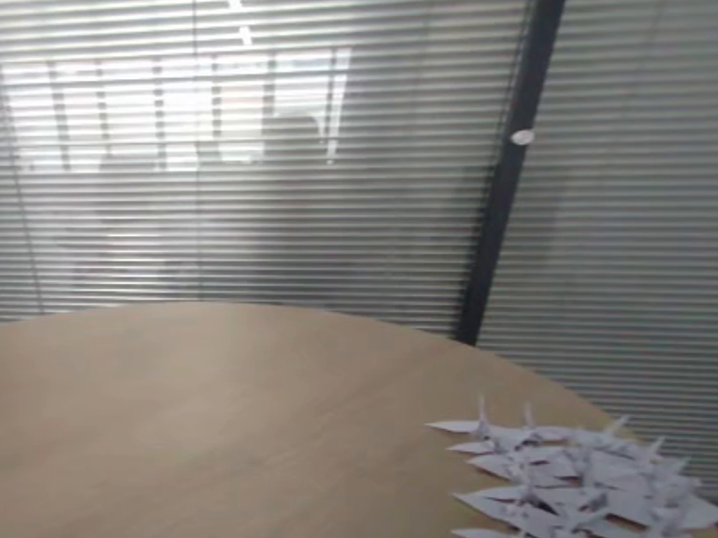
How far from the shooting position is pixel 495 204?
117.8cm

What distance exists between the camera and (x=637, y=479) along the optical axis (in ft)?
1.695

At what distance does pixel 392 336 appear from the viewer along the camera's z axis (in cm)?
83.1

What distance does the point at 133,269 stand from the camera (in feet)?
6.775

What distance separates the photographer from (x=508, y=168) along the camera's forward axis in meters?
1.164

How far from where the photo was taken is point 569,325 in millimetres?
1256

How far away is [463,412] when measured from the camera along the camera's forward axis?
610 millimetres

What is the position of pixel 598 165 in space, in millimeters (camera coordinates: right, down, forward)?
(384, -229, 1192)

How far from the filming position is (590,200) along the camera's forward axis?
1209 millimetres

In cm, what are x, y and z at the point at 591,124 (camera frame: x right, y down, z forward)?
(36.1, -31.4, 116.6)

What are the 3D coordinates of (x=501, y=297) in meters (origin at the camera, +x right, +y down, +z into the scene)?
(0.260, 0.082, 1.255)

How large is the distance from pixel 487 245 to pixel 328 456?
810mm

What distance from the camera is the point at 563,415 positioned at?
1.993 ft
